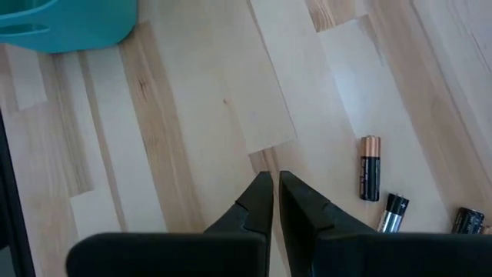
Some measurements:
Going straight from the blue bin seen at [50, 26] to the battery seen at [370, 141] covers twenty-six centimetres.
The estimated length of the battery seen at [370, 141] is five centimetres.
